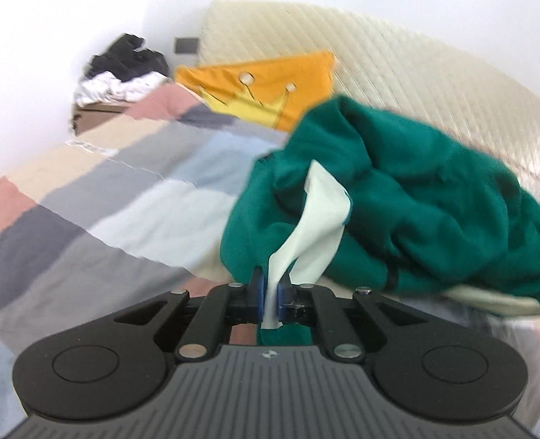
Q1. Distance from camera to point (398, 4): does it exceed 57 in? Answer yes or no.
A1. No

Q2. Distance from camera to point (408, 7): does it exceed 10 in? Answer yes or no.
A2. Yes

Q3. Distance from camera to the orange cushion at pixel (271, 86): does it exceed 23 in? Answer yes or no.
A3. Yes

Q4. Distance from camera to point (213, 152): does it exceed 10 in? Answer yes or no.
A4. Yes

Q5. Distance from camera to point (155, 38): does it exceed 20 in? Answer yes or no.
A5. Yes

